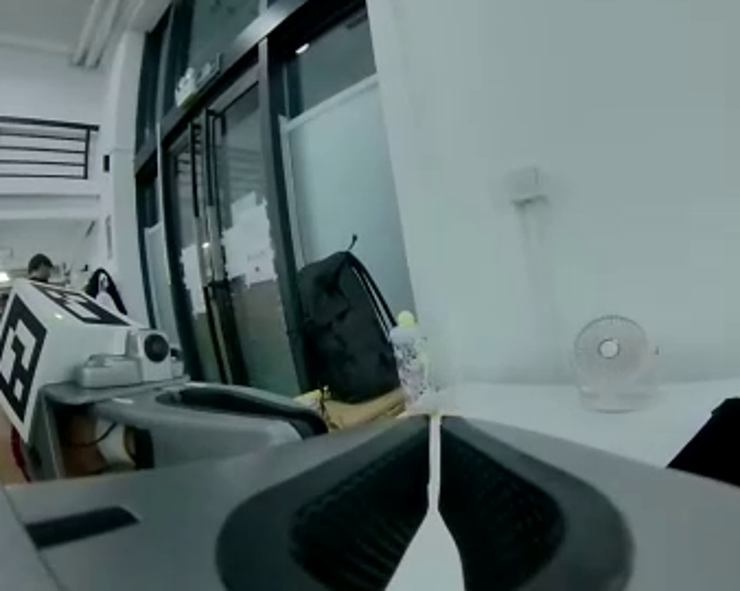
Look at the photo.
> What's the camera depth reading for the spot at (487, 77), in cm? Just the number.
73.4
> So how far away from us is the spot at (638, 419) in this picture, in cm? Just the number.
45.6
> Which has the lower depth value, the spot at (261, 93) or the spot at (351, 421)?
spot at (351, 421)
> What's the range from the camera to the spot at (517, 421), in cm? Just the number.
60.5
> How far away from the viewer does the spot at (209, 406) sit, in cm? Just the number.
18.9
